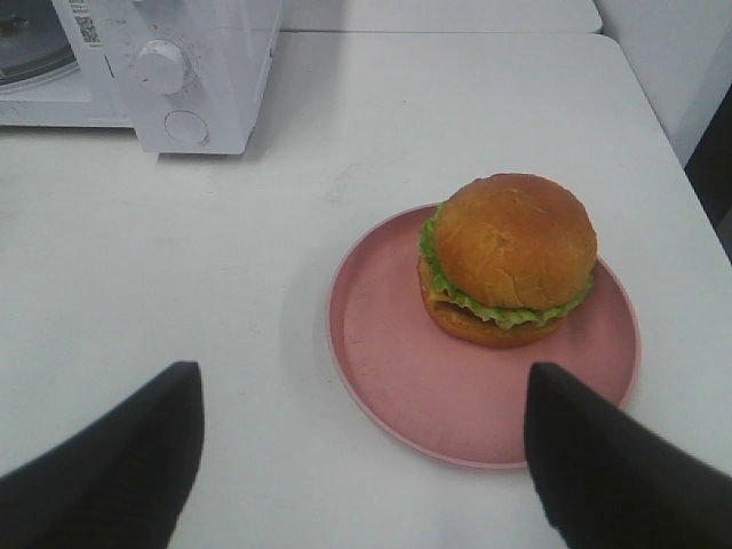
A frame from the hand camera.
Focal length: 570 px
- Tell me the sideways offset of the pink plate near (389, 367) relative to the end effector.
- Should be 2.0 cm to the right.
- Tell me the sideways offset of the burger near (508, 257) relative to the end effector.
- Should be 8.8 cm to the right.
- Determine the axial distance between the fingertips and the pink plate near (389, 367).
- 23.2 cm more.
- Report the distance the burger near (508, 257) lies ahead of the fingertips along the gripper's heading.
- 21.1 cm.
